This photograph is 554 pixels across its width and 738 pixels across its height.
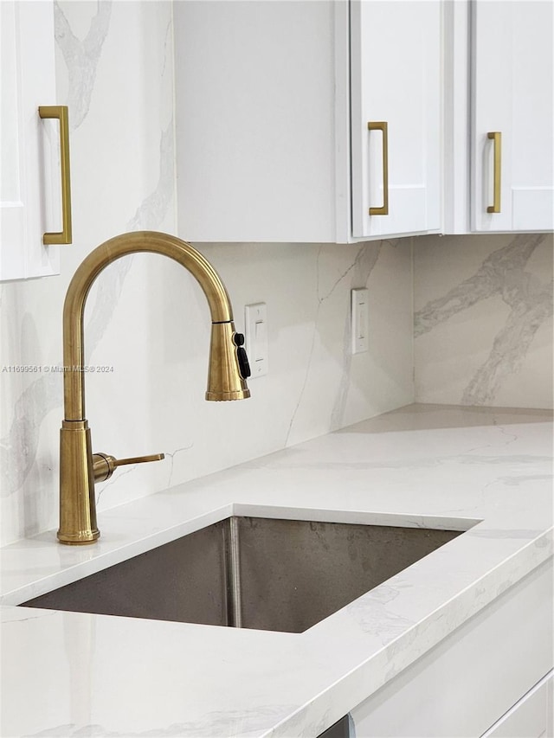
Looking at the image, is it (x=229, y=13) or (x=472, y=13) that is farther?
(x=472, y=13)

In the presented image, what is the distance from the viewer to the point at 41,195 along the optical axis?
1.04m

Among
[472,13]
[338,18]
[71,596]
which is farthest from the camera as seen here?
[472,13]

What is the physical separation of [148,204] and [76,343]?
1.16ft

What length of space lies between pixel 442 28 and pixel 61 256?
0.86m

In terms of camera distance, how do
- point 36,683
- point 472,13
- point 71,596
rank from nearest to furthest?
point 36,683 < point 71,596 < point 472,13

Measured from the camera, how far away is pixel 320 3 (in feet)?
5.01

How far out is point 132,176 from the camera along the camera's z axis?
1549 mm

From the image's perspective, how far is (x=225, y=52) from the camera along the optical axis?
5.24 ft

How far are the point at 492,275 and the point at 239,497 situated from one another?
103cm

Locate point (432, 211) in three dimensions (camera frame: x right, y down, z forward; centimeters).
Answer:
(27, -27, 185)

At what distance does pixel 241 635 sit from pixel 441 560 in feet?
1.05

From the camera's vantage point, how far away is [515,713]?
1337 millimetres

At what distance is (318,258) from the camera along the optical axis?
2076 millimetres

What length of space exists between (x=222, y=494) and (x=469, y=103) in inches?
33.1

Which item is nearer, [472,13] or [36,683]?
[36,683]

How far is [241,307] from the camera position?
1830 millimetres

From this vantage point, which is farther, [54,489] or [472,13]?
[472,13]

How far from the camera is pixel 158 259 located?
1.62m

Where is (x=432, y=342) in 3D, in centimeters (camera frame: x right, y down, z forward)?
(36, -6, 247)

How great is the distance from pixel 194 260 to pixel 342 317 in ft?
3.12

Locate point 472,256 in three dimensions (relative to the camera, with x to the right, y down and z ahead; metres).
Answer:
(0.44, -0.25, 2.40)

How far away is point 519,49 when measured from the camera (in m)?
1.89
